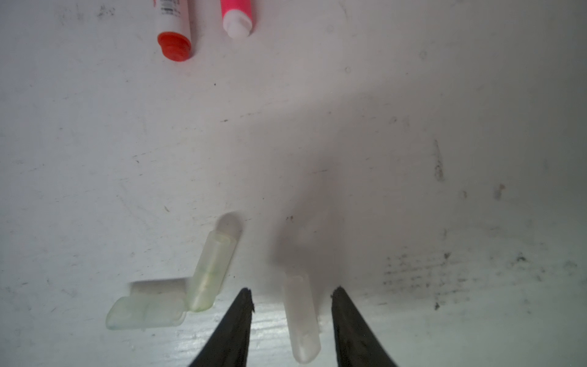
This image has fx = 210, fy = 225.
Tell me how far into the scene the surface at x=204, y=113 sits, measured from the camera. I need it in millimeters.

117 mm

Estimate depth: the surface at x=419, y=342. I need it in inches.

4.3 in

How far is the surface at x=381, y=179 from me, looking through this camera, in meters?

0.111 m

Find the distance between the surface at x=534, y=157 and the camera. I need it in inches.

4.2 in

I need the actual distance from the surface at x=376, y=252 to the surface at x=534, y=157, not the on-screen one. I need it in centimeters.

9.2 cm

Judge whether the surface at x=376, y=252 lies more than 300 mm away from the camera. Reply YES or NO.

NO

